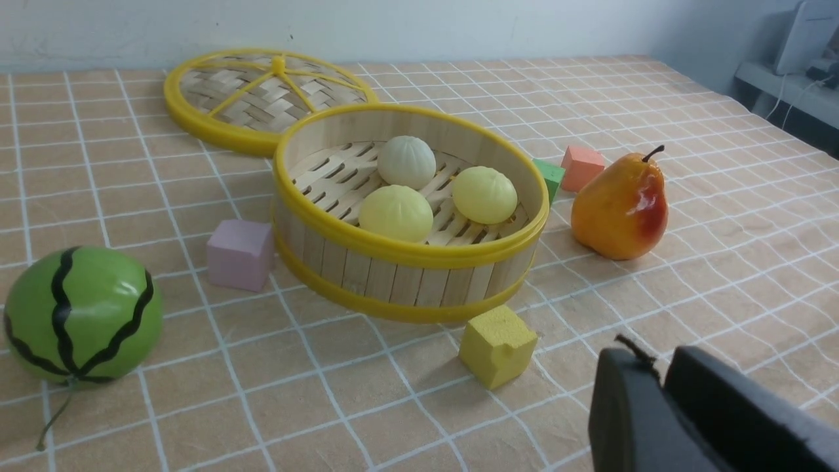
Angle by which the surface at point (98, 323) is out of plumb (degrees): 32
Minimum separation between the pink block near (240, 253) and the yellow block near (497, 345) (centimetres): 14.1
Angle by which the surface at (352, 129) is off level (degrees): 86
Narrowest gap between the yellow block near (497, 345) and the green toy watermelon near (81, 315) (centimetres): 18.3
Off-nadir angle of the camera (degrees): 55
